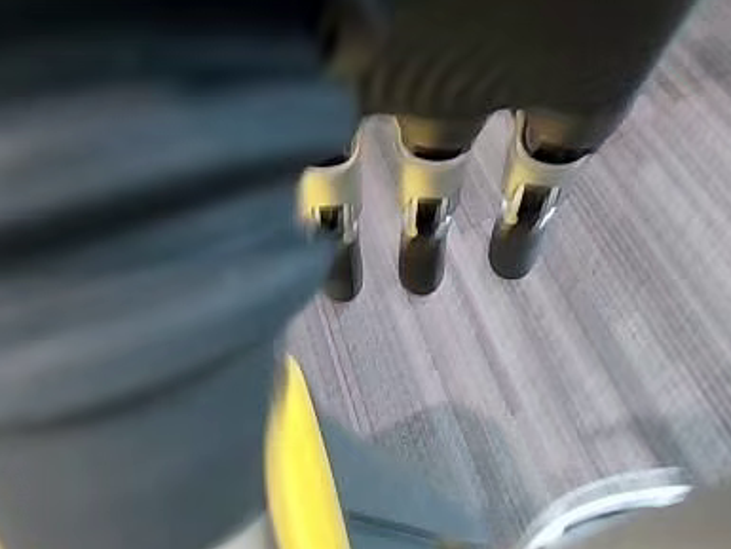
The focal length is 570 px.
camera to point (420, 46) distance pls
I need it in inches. Estimated at 2.7 in.
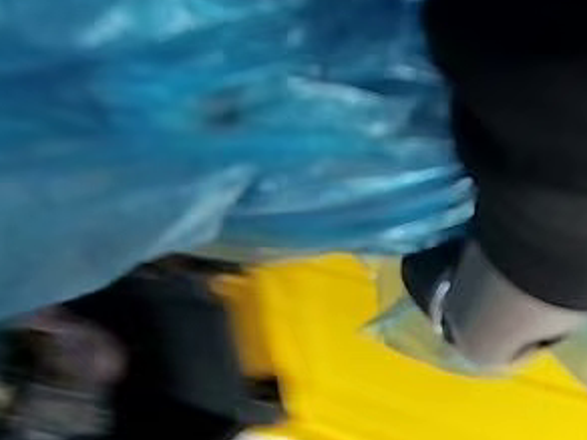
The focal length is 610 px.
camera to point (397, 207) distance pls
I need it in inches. Estimated at 3.8 in.
